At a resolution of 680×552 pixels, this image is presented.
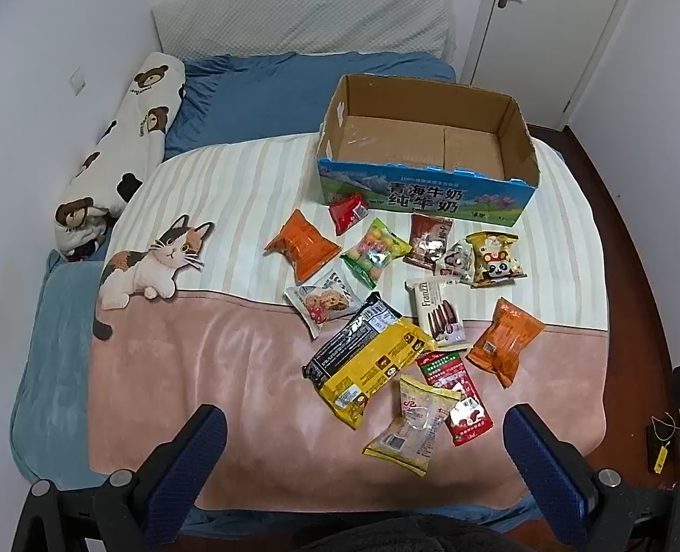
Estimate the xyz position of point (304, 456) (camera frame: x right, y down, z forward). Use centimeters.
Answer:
(-5.0, 23.8, 39.9)

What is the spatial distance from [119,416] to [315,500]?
1.103ft

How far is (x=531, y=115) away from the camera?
187.2 cm

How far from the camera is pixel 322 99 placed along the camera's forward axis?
49.55 inches

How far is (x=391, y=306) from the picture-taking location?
1.530ft

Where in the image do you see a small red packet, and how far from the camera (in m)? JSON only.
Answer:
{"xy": [347, 211], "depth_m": 0.498}

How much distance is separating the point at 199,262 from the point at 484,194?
440 millimetres

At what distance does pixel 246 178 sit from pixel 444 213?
1.119 ft

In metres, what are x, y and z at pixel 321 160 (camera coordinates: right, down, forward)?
(-0.026, -0.156, 0.437)

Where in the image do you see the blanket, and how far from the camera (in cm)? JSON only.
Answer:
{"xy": [210, 374], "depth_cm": 43.5}

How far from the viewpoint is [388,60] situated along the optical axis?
55.00 inches

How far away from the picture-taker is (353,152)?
556mm

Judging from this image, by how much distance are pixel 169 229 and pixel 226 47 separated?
55.05 inches

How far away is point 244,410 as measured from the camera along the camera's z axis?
0.42 meters

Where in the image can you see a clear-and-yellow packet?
(412,432)

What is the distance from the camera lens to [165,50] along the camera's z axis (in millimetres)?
1280

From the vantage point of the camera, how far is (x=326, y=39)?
4.542ft

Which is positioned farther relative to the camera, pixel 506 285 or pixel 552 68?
pixel 552 68

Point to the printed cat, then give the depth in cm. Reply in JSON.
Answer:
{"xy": [152, 270], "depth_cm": 49.5}

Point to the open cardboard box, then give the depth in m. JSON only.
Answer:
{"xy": [417, 197], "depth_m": 0.473}

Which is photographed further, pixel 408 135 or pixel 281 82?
pixel 281 82

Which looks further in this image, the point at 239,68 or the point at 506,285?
the point at 239,68

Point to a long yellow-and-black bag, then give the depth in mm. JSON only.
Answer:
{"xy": [368, 358], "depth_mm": 430}
